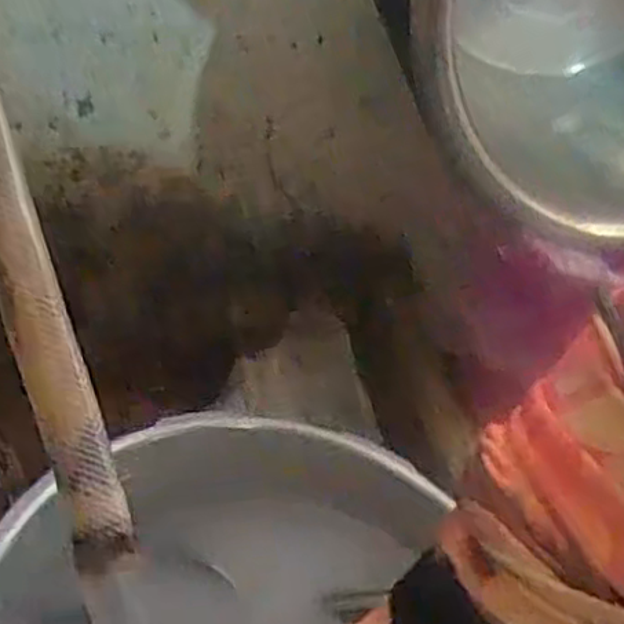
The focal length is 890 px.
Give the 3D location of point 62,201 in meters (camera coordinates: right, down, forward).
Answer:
(-0.243, -0.108, 0.877)

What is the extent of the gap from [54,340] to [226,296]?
74.7cm

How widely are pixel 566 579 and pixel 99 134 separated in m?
0.662

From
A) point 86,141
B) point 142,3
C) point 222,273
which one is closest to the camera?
point 142,3

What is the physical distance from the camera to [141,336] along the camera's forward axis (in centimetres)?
106.5

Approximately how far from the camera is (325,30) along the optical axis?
0.829 m

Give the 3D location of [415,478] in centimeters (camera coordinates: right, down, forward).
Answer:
(7.4, 11.8, 64.4)

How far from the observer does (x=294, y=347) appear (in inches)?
40.59

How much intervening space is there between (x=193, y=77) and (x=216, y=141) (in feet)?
0.209

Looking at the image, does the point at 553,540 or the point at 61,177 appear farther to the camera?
the point at 61,177

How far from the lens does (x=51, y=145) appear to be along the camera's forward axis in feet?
2.655

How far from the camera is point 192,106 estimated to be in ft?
2.707

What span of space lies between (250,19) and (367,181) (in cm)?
20.8

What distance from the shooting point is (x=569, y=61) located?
2.778 ft

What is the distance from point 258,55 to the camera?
849mm

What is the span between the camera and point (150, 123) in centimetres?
82.1

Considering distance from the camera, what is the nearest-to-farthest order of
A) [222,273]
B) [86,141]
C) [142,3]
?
1. [142,3]
2. [86,141]
3. [222,273]

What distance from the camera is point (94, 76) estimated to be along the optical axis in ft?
2.549

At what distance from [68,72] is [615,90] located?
1.716 ft

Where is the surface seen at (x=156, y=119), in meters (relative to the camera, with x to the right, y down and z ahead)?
(-0.143, -0.178, 0.820)

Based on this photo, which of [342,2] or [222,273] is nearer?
[342,2]

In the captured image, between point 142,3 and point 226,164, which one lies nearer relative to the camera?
point 142,3

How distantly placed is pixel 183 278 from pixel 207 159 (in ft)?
0.624
